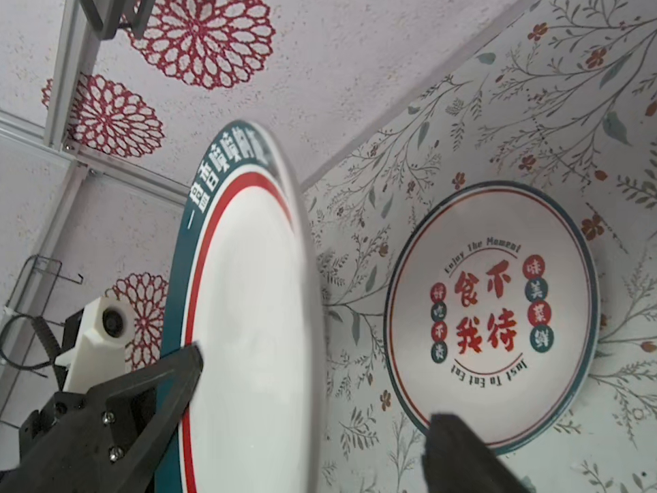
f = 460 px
Should the hand be moved left or right to match up with the round teal-rimmed plate at pixel [492, 297]? Right.
If the hand keeps moving straight where it points, how far until the fingertips are level with the round teal-rimmed plate at pixel [492, 297]? Don't use digits. Twenty-three centimetres.
